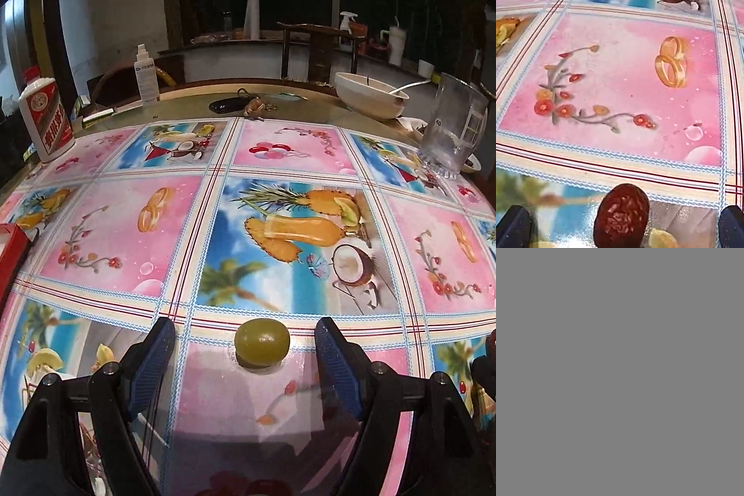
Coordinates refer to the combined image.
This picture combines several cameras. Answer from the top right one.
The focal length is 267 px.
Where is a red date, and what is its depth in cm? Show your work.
Location: (622, 227)
Edge pixels: (596, 215), (645, 230)
Apparent size = √((645 - 596)² + (230 - 215)²) = 51 px
Real size ≈ 2.1 cm
Distance = focal length × real size / apparent size = 267 × 2.1 / 51 = 11.0 cm
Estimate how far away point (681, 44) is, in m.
0.184
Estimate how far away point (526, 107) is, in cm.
15.3
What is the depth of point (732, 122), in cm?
14.5
